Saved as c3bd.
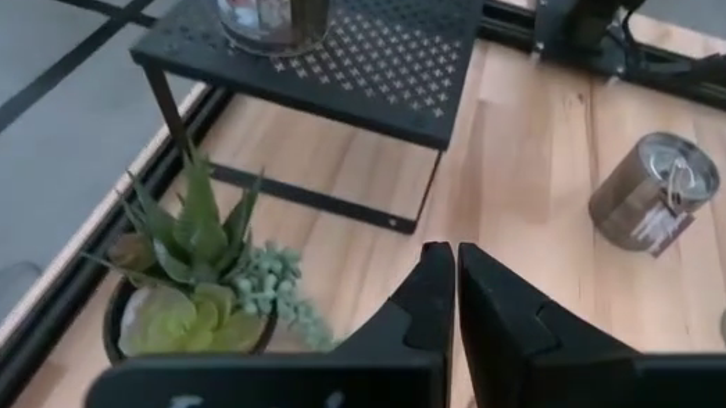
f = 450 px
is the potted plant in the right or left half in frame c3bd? left
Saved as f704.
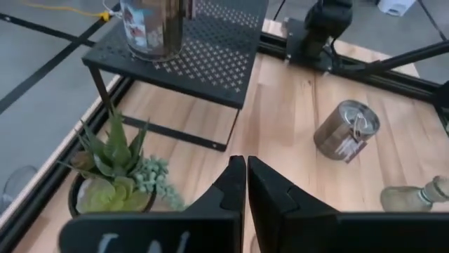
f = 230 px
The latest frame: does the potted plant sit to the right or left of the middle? left
